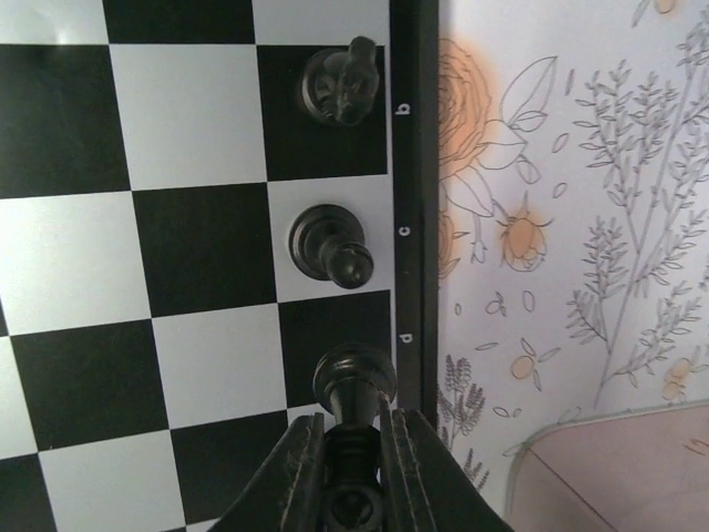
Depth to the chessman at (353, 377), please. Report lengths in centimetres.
11.1 cm
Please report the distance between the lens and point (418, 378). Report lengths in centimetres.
14.4 cm
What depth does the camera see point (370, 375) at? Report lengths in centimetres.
11.3 cm
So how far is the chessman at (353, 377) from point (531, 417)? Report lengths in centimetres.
10.2 cm
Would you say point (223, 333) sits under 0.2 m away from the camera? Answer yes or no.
Yes
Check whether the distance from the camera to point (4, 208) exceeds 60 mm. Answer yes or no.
Yes
